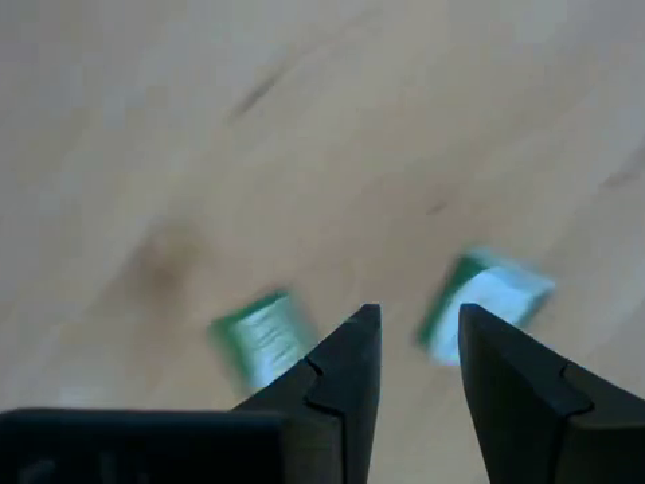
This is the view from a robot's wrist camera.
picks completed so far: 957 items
I'm checking: the spot at <413, 449> further than 32 cm from the camera? no
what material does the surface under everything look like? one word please wood
Depth reading at the loose packets located at <258, 335>, in centimeters? 20.1
Guess how far the spot at <321, 97> is from the lens. [centimeters] 18.6
For the log: distance between the loose packets located at <258, 335> and the spot at <405, 79>, in centimeters? 12.9
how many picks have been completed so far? 957 items have been picked so far.
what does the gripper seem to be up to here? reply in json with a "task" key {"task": "picking up small green and white items"}
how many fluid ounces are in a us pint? there are 16 fluid ounces in a us pint.
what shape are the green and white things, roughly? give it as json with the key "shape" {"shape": "rectangular"}
